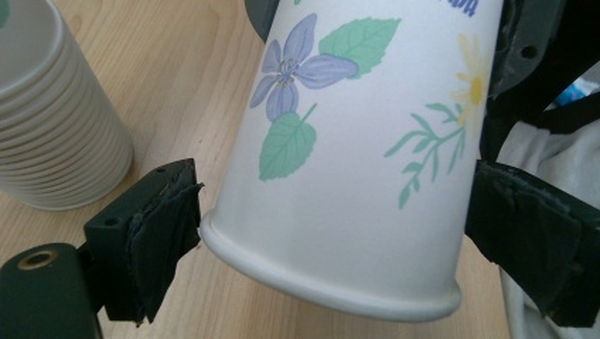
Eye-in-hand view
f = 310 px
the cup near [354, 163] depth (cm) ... 5.1
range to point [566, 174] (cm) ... 21.8
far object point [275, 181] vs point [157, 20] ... point [157, 20]
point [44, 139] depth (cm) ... 13.3
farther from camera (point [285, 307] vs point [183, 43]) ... point [183, 43]
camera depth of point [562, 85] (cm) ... 25.5
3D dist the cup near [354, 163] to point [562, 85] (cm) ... 30.2
